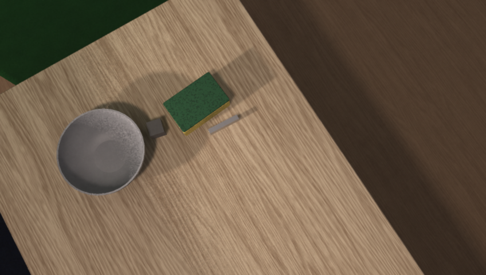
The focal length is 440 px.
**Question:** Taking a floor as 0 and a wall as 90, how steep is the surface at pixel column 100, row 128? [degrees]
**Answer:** 45

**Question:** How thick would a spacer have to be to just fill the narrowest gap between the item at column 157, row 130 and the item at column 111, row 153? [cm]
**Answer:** 1.6

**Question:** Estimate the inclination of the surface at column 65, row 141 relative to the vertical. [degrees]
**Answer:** 13

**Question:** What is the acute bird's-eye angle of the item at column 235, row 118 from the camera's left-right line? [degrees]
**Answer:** 28

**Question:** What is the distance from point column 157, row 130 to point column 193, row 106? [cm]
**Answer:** 8.1

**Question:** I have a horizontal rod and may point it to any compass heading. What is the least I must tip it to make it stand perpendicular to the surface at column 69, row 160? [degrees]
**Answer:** 29

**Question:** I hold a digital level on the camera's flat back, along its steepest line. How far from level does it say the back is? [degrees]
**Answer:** 12

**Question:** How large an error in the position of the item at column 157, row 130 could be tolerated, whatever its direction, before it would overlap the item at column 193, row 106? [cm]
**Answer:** 2.0

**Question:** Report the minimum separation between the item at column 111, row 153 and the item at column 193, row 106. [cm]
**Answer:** 6.3

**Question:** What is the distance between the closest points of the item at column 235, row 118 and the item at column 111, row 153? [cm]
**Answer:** 12.1

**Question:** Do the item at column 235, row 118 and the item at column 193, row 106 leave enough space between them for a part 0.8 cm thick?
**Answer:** Yes.

